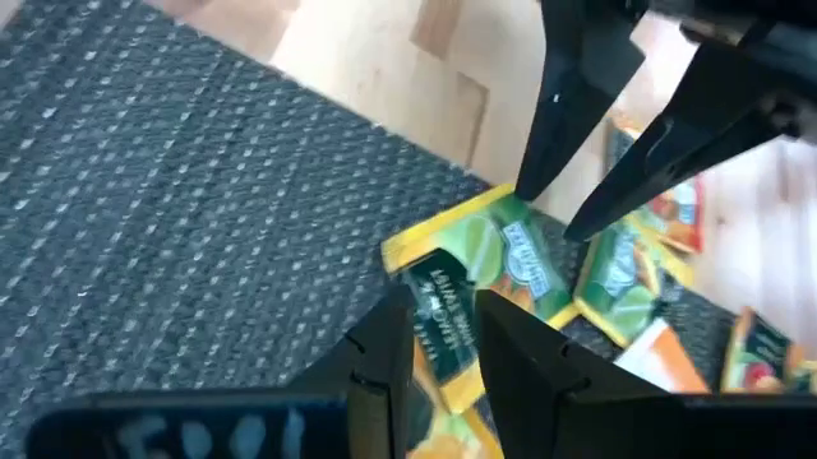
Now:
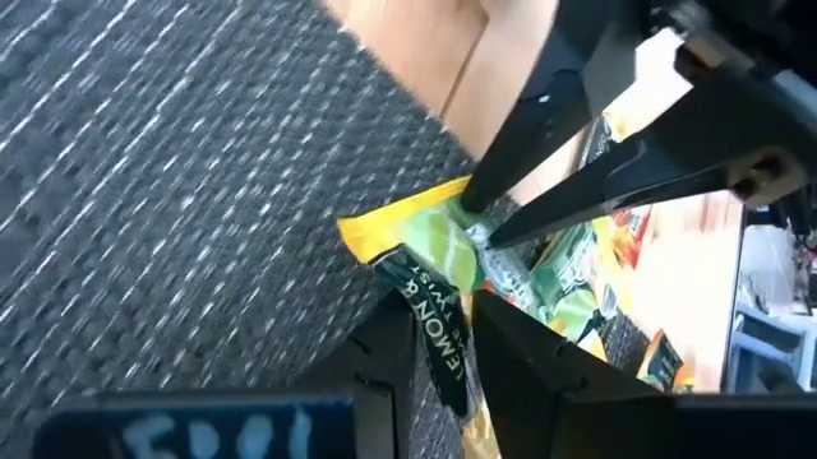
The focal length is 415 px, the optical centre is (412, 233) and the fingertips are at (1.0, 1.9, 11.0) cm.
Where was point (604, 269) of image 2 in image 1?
[653, 259]
